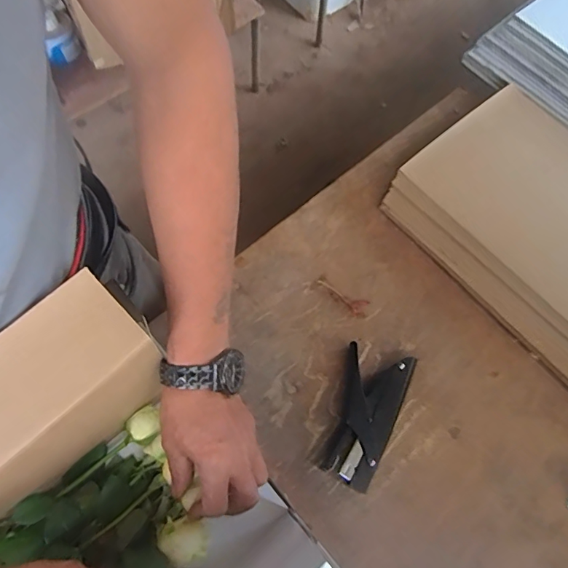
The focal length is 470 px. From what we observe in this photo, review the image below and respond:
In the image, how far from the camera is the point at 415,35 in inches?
64.51

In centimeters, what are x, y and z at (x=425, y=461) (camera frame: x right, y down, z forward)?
(15.1, 19.0, 49.4)

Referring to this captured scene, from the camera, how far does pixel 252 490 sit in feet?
1.294

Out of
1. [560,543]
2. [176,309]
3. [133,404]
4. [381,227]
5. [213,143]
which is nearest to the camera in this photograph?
[213,143]

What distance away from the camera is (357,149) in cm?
156.0

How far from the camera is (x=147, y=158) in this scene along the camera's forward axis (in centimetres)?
35.2

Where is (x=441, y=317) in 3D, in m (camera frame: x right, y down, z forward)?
(0.185, 0.040, 0.559)

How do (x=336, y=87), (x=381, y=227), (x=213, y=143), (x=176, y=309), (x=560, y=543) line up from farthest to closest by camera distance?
(x=336, y=87) → (x=381, y=227) → (x=560, y=543) → (x=176, y=309) → (x=213, y=143)

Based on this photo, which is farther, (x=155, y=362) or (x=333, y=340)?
(x=333, y=340)

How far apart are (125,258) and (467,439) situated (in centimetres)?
43.6

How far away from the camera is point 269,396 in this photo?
50.8 cm

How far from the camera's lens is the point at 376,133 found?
153.8cm

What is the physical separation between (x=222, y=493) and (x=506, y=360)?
1.169 feet

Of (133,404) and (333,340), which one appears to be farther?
(333,340)

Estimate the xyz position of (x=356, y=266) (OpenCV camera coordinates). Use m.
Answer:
(0.086, -0.019, 0.570)

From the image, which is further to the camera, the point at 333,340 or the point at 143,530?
the point at 333,340

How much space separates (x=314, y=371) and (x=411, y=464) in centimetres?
14.1

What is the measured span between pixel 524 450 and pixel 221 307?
0.371 metres

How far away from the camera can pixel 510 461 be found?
0.499 m

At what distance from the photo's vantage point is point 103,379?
13.13 inches

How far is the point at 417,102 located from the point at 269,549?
4.693ft

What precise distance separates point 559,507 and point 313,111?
1.384 meters

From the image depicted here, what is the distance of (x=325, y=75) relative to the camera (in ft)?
5.223
